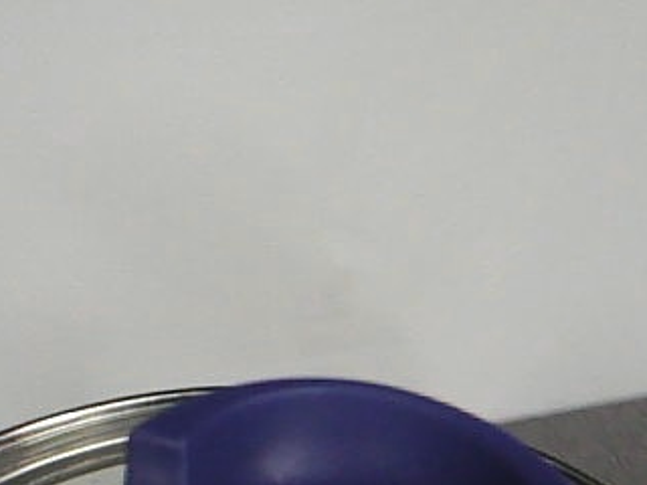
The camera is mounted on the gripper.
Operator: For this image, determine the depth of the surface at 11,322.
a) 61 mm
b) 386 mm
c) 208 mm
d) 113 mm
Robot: b
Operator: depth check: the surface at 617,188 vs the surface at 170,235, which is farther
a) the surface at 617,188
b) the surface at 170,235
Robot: a
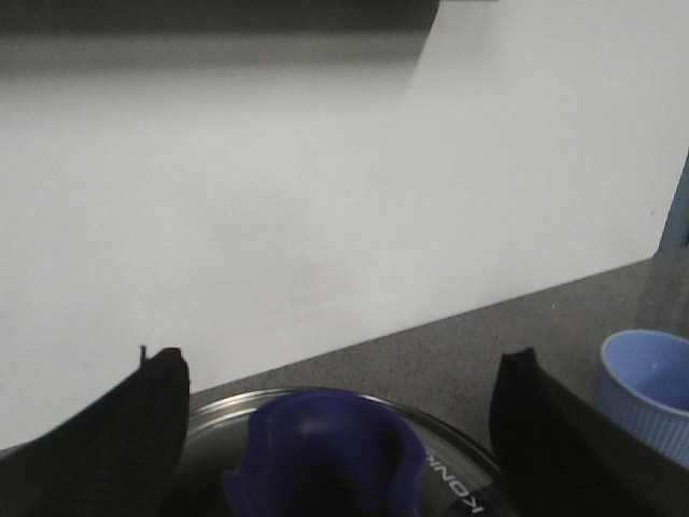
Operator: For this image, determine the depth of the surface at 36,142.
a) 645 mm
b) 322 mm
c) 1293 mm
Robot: b
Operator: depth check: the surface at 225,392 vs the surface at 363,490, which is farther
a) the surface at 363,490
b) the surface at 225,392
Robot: b
